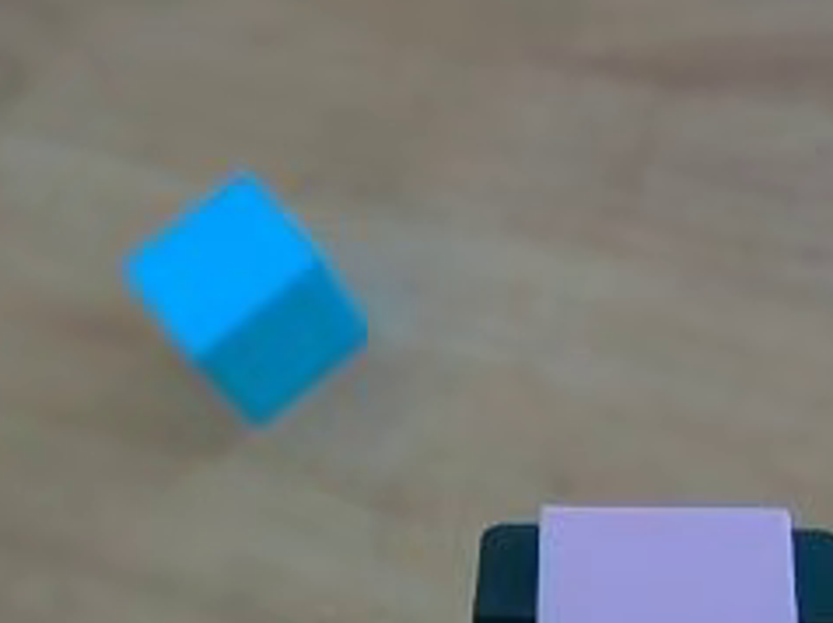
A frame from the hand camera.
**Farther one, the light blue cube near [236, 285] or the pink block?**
Of the light blue cube near [236, 285] and the pink block, the camera is farther from the light blue cube.

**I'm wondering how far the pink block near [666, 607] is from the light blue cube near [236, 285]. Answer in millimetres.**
The light blue cube near [236, 285] and the pink block near [666, 607] are 135 mm apart.

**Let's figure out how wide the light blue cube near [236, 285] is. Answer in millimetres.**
Measured across, the light blue cube near [236, 285] comes to 42 mm.

